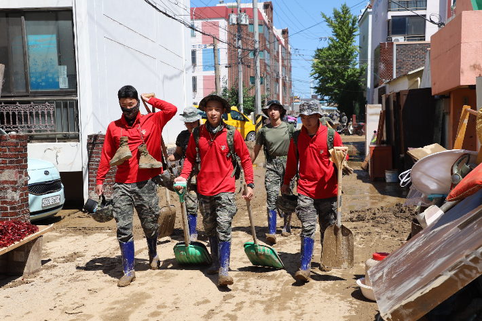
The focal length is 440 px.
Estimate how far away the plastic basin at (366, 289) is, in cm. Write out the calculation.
Edge pixels: (360, 278), (373, 301)
Real span ≈ 24.6 cm
Span in the image = √((373 − 360)² + (301 − 278)²) = 26 px
Depth = focal length × real span / span in the image = 440 × 24.6 / 26 = 416.3 cm
